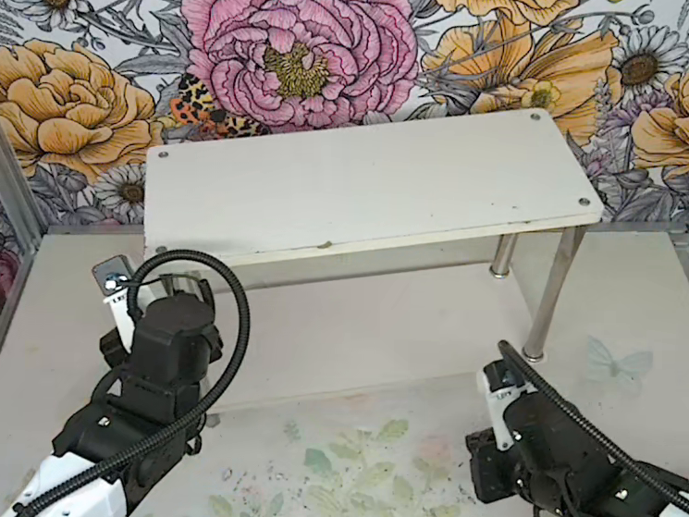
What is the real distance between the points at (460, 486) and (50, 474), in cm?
57.2
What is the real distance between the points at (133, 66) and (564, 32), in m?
0.622
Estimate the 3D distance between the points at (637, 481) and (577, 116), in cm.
66.7
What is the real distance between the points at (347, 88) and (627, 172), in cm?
50.8
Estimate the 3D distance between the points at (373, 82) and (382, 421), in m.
0.499
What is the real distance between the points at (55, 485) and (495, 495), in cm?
45.0
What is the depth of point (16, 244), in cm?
121.4
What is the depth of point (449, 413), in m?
1.006
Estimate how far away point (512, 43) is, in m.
1.006
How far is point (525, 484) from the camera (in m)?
0.701
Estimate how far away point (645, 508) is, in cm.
58.3
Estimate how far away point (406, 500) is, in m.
0.921
